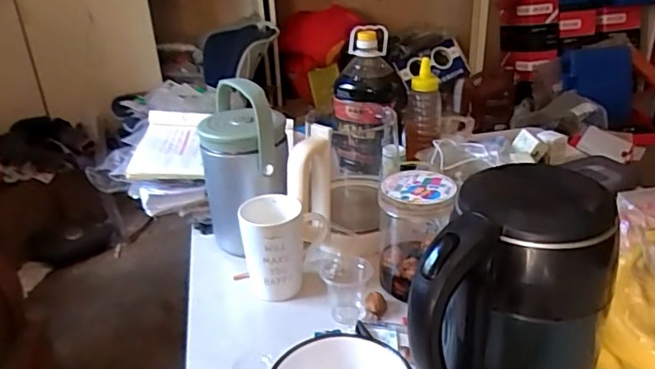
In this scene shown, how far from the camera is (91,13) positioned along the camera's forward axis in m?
1.77

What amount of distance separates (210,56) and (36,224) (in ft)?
2.84

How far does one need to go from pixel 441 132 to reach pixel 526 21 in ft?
5.07

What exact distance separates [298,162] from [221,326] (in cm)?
23.9

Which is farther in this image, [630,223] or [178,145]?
[178,145]

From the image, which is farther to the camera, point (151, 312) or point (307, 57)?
point (307, 57)

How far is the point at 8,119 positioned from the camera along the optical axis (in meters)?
1.67

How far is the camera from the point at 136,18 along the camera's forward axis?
6.033 ft

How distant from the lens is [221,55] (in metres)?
2.00

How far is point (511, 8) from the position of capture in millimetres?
2379

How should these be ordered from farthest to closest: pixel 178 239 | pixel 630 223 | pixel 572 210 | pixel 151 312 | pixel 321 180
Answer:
pixel 178 239 > pixel 151 312 > pixel 321 180 > pixel 630 223 > pixel 572 210

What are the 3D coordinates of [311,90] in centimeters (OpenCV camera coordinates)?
(-6.4, -36.5, 209.9)

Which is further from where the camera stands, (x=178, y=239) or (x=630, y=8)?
(x=630, y=8)

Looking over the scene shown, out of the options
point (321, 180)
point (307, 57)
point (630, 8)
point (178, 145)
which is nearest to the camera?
point (321, 180)

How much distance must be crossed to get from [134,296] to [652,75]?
2.37 meters

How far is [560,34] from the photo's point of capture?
2.31 meters

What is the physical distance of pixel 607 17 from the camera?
2.31m

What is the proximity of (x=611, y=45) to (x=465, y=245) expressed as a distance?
2282 mm

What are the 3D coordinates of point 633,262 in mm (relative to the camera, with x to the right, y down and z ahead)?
(331, 84, 582)

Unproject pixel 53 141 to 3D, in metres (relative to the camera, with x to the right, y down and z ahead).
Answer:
(-0.814, -0.129, 1.603)

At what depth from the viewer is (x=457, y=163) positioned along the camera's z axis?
0.96 metres

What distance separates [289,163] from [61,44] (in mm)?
1346

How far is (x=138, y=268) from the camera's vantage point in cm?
154.6
